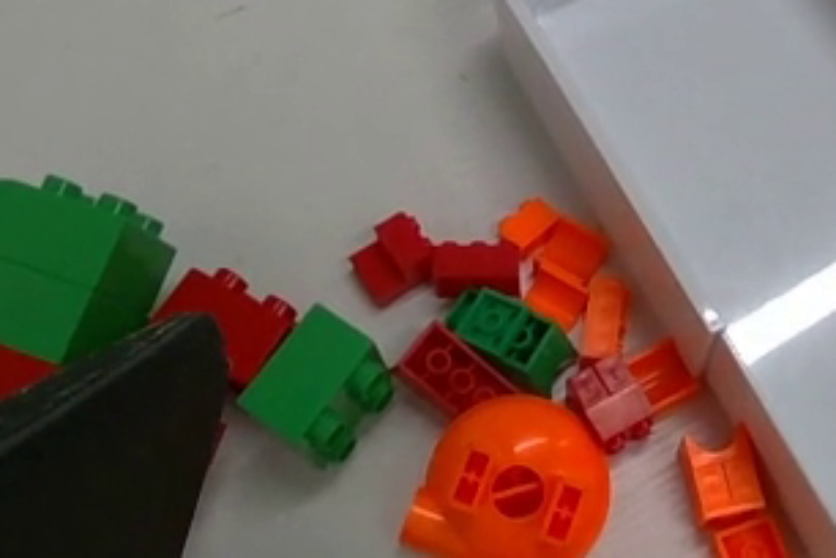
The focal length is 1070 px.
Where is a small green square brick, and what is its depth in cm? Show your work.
Pixel: (34, 313)
Endpoints: (38, 356), (58, 279)
Span in the image = √((58 - 38)² + (356 - 279)²) = 80 px
True span ≈ 1.8 cm
Distance from the camera = focal length × true span / span in the image = 1070 × 1.8 / 80 = 24.1 cm
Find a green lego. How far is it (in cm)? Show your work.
Pixel: (321, 387)
Endpoints: (285, 436), (362, 337)
Span in the image = √((362 - 285)² + (436 - 337)²) = 125 px
True span ≈ 3.0 cm
Distance from the camera = focal length × true span / span in the image = 1070 × 3.0 / 125 = 25.7 cm
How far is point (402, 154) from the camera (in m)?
0.323
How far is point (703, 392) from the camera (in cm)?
29.0
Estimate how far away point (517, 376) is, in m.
0.281
